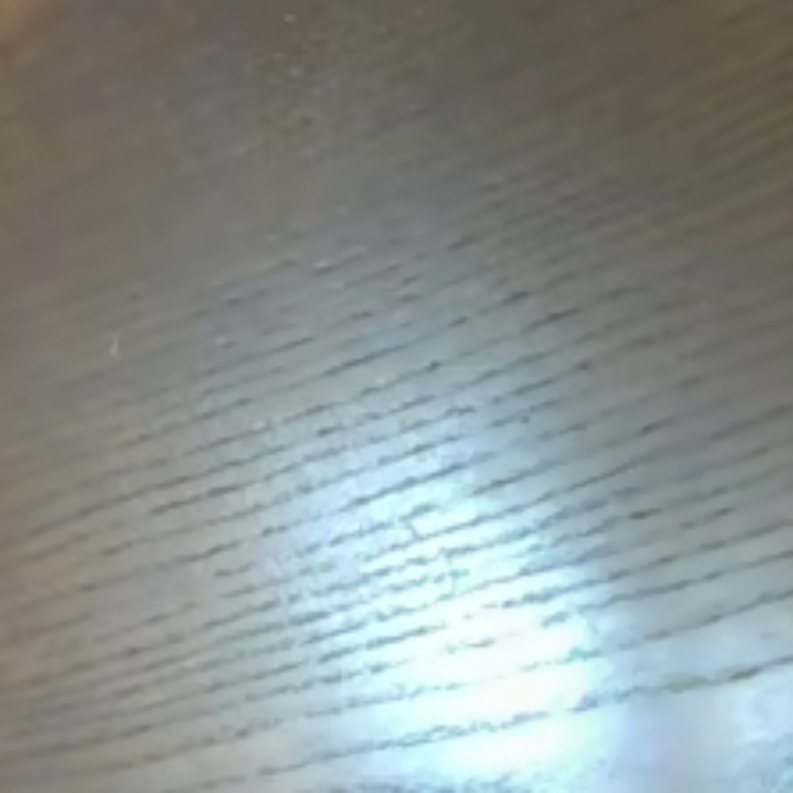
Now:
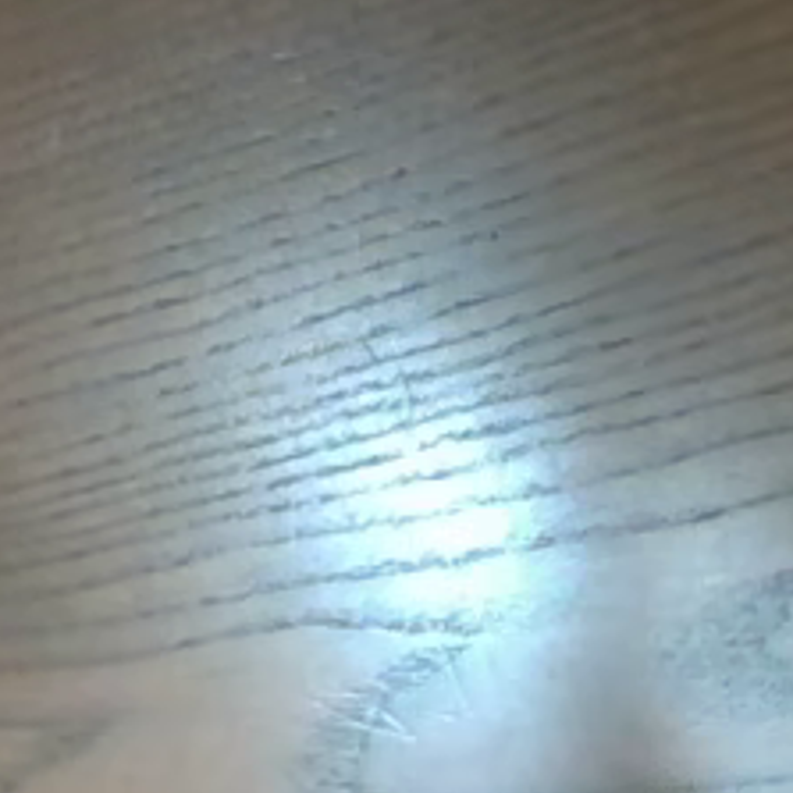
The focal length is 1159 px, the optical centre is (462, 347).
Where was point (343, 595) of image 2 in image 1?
[396, 762]
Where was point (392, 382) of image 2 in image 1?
[435, 557]
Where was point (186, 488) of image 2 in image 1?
[244, 663]
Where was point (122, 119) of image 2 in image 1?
[177, 326]
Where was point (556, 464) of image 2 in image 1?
[595, 628]
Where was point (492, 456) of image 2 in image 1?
[534, 624]
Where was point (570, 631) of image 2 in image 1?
[618, 790]
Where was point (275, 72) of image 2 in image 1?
[316, 280]
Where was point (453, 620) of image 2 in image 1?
[503, 783]
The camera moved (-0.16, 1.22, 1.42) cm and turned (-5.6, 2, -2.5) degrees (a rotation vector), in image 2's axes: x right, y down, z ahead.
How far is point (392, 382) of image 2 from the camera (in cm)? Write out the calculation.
Same point in image 1: (435, 557)
Lens distortion: small
Without the rotation = (435, 557) rotated by (5.6, -2, 2.5) degrees = (388, 440)
Parallax in y = 440 − 382 = 58 px
Pixels from centre = 440 − 347 = 93 px
Depth = (focal length × move down − pixels from centre × move ahead) / parallax = (1159 × 1.22 − 93 × 1.42) / 58 = (1413.98 − 132.06) / 58 = 1281.92 / 58 = 22.1 cm
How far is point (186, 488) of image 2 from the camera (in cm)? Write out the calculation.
Same point in image 1: (244, 663)
Lens distortion: small
Without the rotation = (244, 663) rotated by (5.6, -2, 2.5) degrees = (196, 536)
Parallax in y = 536 − 488 = 48 px
Pixels from centre = 536 − 347 = 189 px
Depth = (focal length × move down − pixels from centre × move ahead) / parallax = (1159 × 1.22 − 189 × 1.42) / 48 = (1413.98 − 268.38) / 48 = 1145.6 / 48 = 23.9 cm
